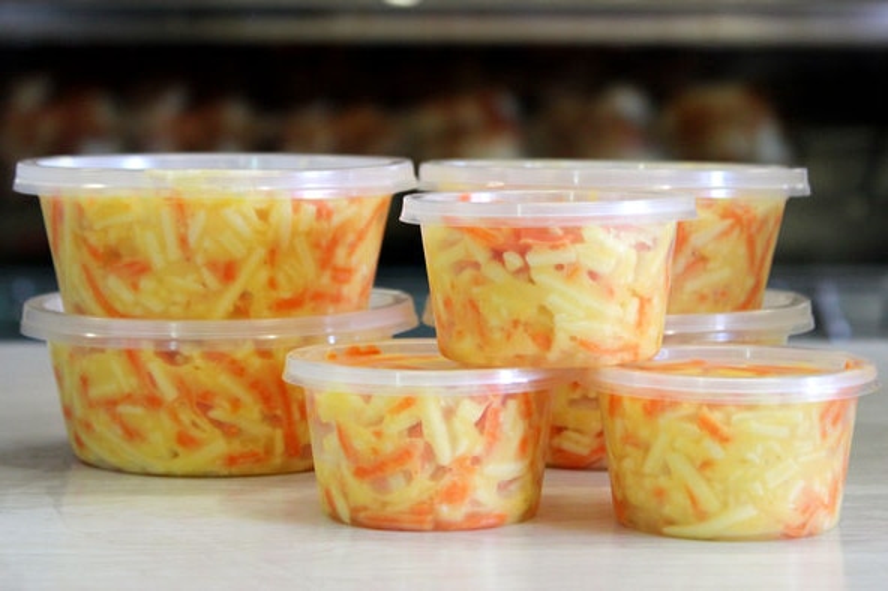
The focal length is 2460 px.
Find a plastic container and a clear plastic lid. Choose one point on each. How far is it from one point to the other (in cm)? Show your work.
Plastic container: at (213, 231), depth: about 72.6 cm
Clear plastic lid: at (215, 171), depth: about 73.8 cm
Gap in the image plane: about 1.8 cm
Depth gap = 73.8 - 72.6 = 1.2 cm
Straight-line distance = sqrt(gap in the image plane^2 + depth gap^2) = sqrt(1.8^2 + 1.2^2) = 2.2 cm
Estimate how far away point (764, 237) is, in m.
0.770
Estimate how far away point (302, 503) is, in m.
0.705
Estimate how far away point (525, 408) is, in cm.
67.6
